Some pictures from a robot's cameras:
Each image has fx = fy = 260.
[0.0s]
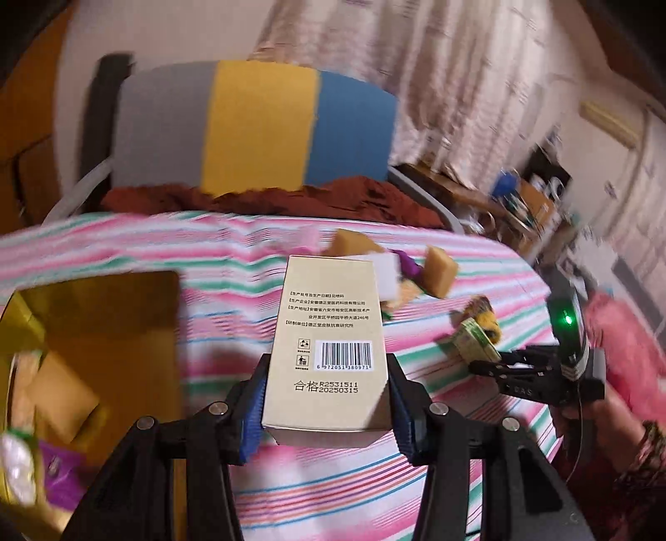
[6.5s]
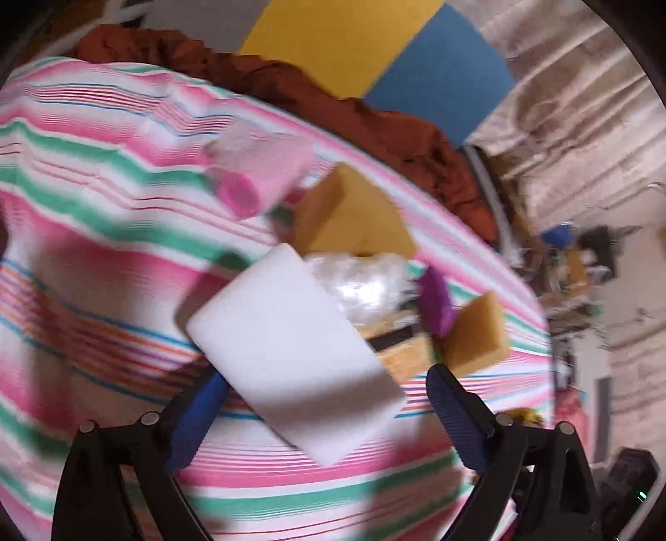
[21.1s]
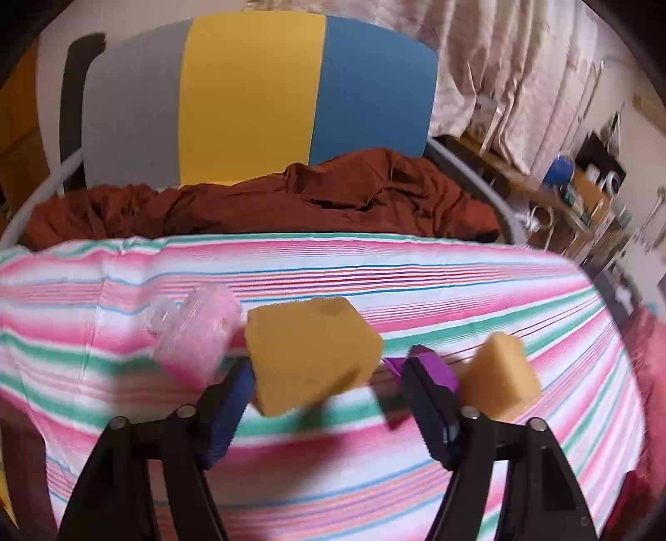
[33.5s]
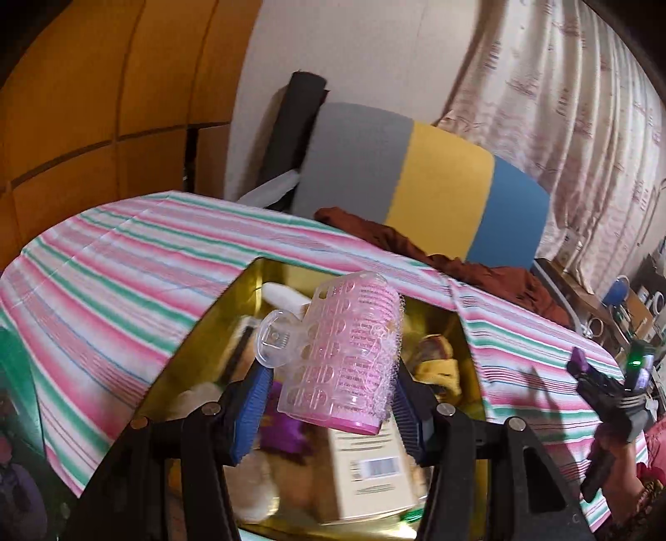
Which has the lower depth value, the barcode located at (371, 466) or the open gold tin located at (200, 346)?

the barcode

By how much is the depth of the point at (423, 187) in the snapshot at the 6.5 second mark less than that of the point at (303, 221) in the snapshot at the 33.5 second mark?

213 millimeters

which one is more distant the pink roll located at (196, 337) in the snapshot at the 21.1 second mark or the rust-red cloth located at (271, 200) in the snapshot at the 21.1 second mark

the rust-red cloth

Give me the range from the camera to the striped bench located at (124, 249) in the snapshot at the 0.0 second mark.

around 285 millimeters

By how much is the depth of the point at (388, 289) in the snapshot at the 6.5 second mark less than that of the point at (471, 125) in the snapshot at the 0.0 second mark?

880 millimeters

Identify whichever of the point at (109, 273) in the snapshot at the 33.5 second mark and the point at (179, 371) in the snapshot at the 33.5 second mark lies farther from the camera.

the point at (109, 273) in the snapshot at the 33.5 second mark

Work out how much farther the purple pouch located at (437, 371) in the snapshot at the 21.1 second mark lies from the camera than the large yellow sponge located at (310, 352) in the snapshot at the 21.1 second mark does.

around 30 millimeters

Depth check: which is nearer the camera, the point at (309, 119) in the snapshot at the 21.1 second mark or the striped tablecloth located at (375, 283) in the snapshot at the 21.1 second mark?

the striped tablecloth located at (375, 283) in the snapshot at the 21.1 second mark

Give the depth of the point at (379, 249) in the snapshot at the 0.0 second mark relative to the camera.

around 370 millimeters

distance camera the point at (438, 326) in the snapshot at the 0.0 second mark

around 340 millimeters

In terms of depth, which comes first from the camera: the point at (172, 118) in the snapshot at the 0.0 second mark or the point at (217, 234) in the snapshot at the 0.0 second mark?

the point at (217, 234) in the snapshot at the 0.0 second mark

